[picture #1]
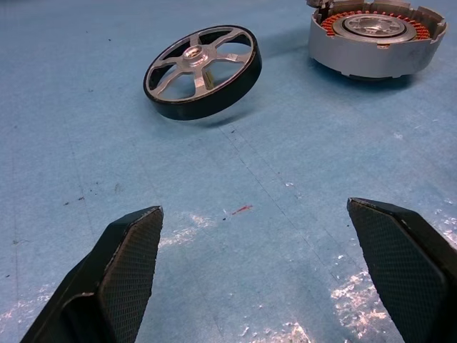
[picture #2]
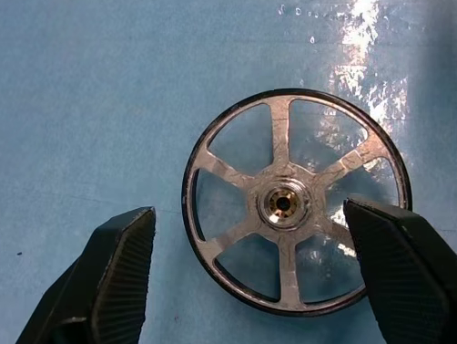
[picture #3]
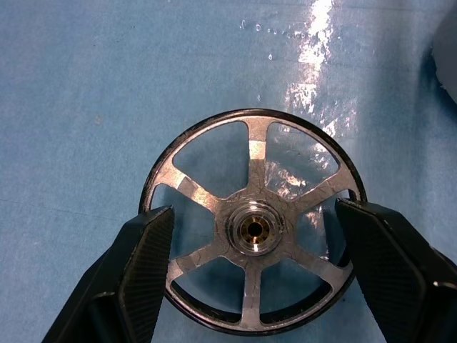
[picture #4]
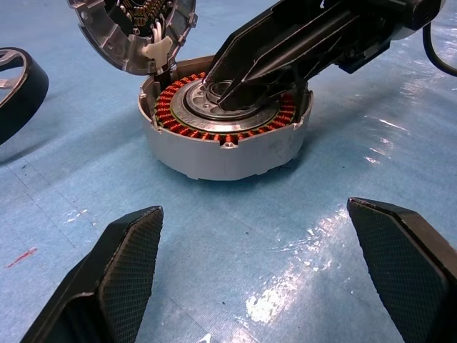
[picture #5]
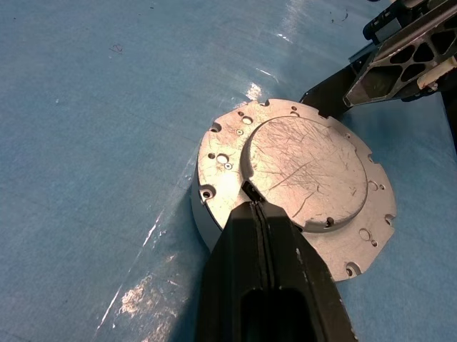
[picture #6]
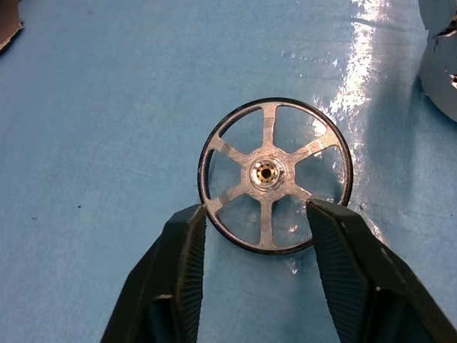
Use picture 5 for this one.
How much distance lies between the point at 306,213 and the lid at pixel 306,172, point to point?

1.9cm.

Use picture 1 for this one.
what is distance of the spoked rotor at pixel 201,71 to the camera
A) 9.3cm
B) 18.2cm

B

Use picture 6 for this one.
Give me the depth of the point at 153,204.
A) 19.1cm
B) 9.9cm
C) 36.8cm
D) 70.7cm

A

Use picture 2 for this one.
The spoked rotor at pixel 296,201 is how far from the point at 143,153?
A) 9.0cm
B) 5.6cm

A

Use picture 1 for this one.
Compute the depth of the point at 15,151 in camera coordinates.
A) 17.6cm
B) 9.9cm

A

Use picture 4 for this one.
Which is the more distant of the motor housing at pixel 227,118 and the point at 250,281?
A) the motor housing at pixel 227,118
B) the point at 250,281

A

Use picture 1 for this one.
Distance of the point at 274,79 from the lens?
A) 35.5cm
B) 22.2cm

B

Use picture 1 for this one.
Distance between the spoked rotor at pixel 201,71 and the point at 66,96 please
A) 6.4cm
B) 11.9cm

B

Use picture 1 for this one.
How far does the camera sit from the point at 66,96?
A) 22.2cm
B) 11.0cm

A

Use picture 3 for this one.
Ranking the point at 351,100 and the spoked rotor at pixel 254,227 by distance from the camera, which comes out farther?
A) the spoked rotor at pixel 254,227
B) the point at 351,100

B

